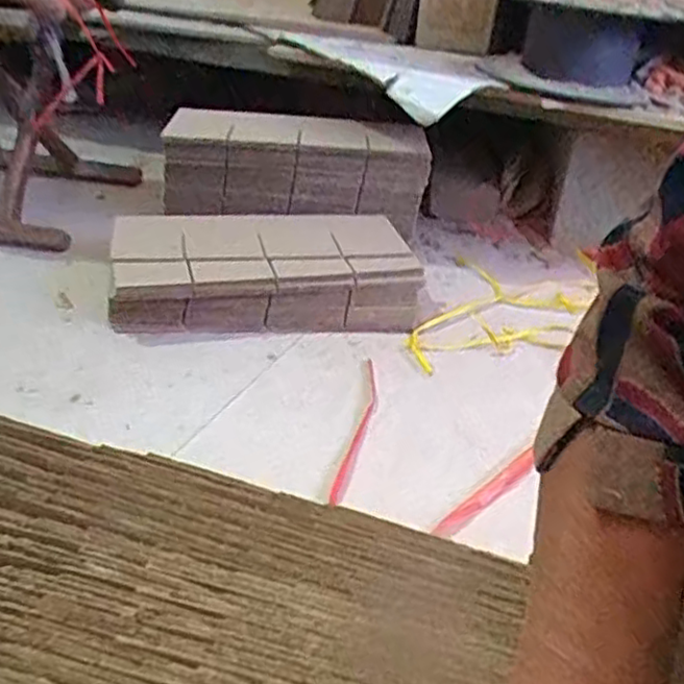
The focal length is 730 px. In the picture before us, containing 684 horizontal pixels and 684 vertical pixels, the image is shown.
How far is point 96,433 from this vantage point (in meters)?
0.67

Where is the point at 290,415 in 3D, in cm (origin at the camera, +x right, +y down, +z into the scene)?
(-4.9, 7.0, 70.0)

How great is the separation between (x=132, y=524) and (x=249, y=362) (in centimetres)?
38.1

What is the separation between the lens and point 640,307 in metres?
0.28

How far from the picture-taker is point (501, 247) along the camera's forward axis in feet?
3.46

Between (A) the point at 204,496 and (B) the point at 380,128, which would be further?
(B) the point at 380,128

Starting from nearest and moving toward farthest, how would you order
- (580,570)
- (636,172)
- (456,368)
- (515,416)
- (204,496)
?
1. (580,570)
2. (204,496)
3. (515,416)
4. (456,368)
5. (636,172)

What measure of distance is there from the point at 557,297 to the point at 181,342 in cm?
47.5

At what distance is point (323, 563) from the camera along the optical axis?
1.234ft

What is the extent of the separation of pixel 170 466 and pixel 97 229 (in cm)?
59.8

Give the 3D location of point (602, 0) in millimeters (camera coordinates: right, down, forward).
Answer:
(328, -431, 923)

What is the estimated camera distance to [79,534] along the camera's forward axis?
0.38m

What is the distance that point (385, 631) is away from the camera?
347 millimetres

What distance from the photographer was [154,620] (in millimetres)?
340

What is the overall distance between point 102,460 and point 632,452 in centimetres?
29.3

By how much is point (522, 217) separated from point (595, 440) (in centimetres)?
85.0

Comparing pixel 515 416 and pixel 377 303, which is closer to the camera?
pixel 515 416

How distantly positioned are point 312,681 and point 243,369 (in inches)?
17.98

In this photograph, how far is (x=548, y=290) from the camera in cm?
95.5

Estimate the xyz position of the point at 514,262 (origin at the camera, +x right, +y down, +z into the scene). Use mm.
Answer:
(242, -112, 1027)

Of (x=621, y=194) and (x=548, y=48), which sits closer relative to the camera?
(x=548, y=48)

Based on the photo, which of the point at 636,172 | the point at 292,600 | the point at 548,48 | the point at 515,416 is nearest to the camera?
the point at 292,600

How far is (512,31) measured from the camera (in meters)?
1.02
